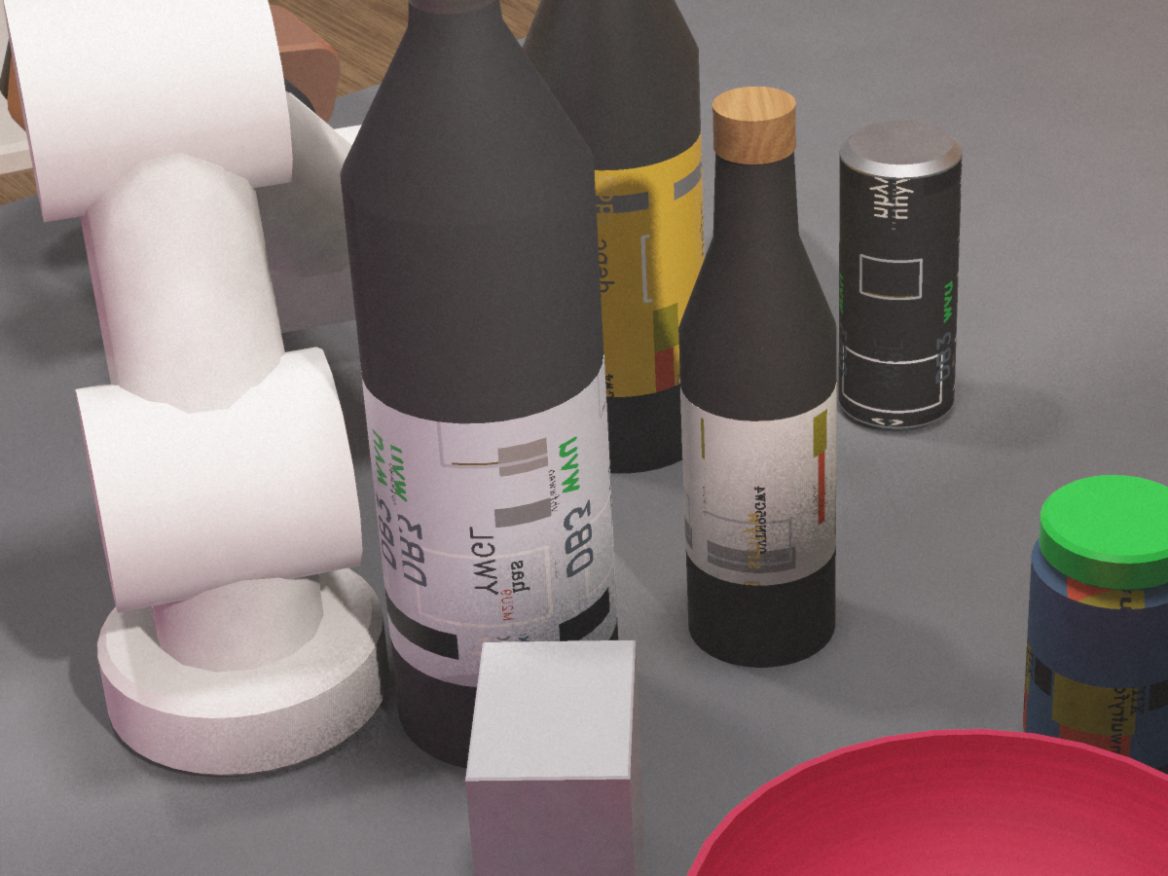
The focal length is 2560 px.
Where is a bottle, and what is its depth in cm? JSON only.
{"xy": [758, 406], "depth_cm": 95.4}
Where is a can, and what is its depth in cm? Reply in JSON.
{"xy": [898, 273], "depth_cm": 111.6}
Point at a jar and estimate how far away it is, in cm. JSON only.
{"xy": [1101, 618], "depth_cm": 90.5}
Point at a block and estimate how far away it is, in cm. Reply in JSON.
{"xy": [556, 760], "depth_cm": 83.9}
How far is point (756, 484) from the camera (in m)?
0.972
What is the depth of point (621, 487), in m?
1.135
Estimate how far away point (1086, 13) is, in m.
1.563
